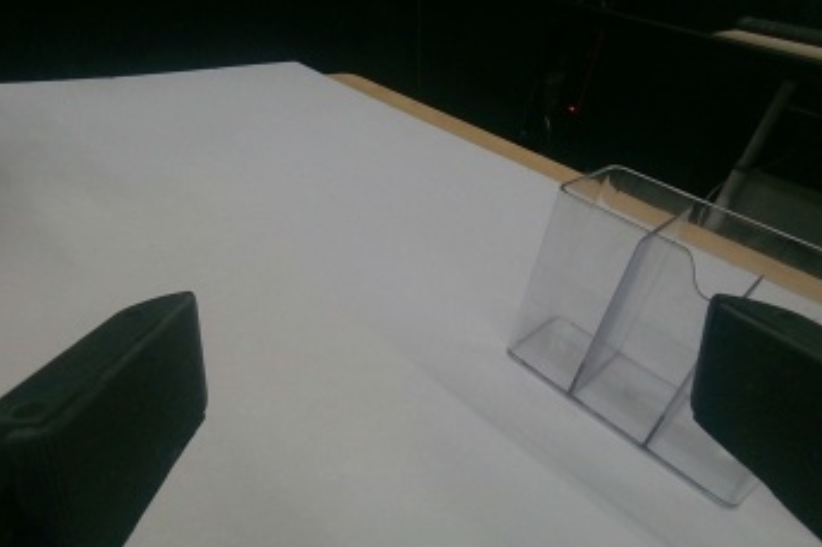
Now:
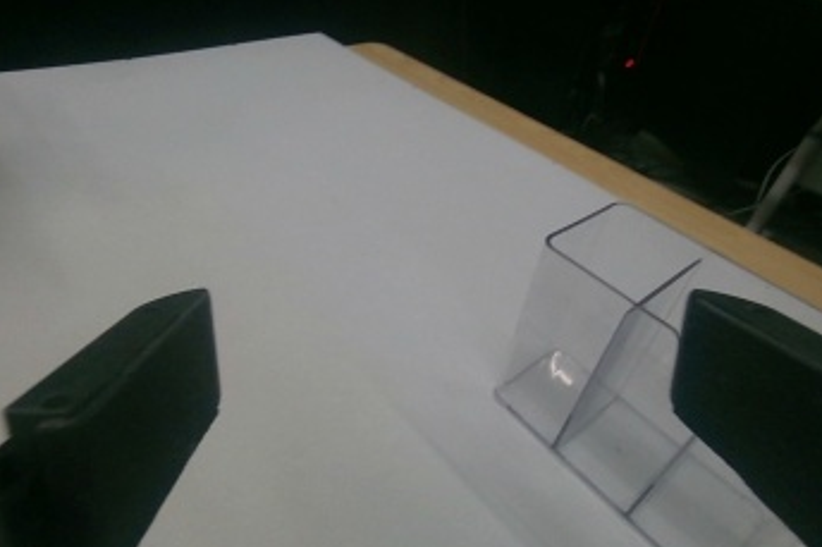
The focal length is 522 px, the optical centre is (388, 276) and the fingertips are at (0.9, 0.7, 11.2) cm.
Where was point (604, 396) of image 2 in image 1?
[607, 352]
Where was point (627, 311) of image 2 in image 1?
[639, 241]
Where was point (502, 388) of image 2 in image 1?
[515, 347]
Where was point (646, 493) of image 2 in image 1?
[656, 427]
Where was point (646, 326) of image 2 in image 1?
[654, 257]
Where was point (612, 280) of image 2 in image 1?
[624, 215]
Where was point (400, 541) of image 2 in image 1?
[439, 476]
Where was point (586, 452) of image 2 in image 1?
[599, 397]
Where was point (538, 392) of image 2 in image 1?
[548, 351]
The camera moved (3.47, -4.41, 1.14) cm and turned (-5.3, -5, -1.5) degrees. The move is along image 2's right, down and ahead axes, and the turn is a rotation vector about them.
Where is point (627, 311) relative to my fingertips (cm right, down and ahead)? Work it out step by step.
In image 1: (639, 241)
Lens distortion: small
Without the rotation = (639, 241) rotated by (5.3, 5, 1.5) degrees = (702, 197)
Parallax in y = 197 − 311 = -114 px
Pixels from centre = 197 − 276 = -79 px
Depth = (focal length × move down − pixels from centre × move ahead) / parallax = (522 × (-4.41) − (-79) × 1.14) / (-114) = (-2302.02 − (-90.06)) / (-114) = -2211.96 / (-114) = 19.4 cm
Right of the camera = (x − centre x) × depth / focal length = (627 − 388) × 19.4 / 522 = 8.9 cm
Down from the camera = (y − centre y) × depth / focal length = (311 − 276) × 19.4 / 522 = 1.3 cm
Offset = (right, down, depth) − fingertips = (8.9, 1.3, 19.4) − (0.9, 0.7, 11.2) = (8.0, 0.6, 8.2) cm
Between the fingers? no
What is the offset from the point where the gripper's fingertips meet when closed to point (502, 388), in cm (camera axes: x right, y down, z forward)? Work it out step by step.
In image 1: (515, 347)
Lens distortion: small
Without the rotation = (515, 347) rotated by (5.3, 5, 1.5) degrees = (562, 303)
Parallax in y = 303 − 388 = -85 px
Pixels from centre = 303 − 276 = 27 px
Depth = (focal length × move down − pixels from centre × move ahead) / parallax = (522 × (-4.41) − 27 × 1.14) / (-85) = (-2302.02 − 30.78) / (-85) = -2332.8 / (-85) = 27.4 cm
Right of the camera = (x − centre x) × depth / focal length = (502 − 388) × 27.4 / 522 = 6.0 cm
Down from the camera = (y − centre y) × depth / focal length = (388 − 276) × 27.4 / 522 = 5.9 cm
Offset = (right, down, depth) − fingertips = (6.0, 5.9, 27.4) − (0.9, 0.7, 11.2) = (5.1, 5.2, 16.2) cm
Between the fingers? no
